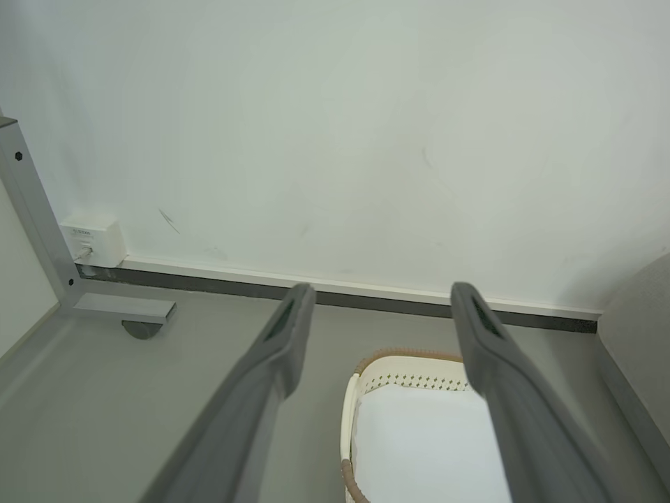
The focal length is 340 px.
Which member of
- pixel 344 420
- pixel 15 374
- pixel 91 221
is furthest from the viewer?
pixel 91 221

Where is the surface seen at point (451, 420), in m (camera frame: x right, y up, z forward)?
(0.181, -0.263, 0.501)

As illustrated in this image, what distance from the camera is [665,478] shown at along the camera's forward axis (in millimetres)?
445

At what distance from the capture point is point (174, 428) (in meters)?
0.55

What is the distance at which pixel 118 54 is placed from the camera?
57.0 cm

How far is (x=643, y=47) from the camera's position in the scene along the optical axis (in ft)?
1.54

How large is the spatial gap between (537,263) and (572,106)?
321 millimetres

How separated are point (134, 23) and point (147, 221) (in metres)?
0.35

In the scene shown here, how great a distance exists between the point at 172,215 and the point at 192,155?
0.14 metres

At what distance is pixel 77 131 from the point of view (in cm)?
64.5

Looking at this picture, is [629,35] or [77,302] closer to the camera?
[629,35]

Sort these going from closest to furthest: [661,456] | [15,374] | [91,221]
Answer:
1. [661,456]
2. [15,374]
3. [91,221]

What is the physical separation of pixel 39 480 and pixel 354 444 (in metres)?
0.44

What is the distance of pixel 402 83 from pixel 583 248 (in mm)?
507

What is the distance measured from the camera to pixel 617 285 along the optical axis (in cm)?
70.5

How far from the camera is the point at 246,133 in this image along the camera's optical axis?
0.61 metres

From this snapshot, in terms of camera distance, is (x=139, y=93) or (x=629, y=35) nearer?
(x=629, y=35)

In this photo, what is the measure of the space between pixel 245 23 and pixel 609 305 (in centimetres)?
82.5

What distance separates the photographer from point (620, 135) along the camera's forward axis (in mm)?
540

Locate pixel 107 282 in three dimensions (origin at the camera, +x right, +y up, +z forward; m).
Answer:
(-0.503, -0.070, 0.806)

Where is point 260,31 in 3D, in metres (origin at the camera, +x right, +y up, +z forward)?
(-0.109, 0.328, 0.530)

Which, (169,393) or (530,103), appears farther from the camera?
(169,393)

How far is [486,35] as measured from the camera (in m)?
0.49
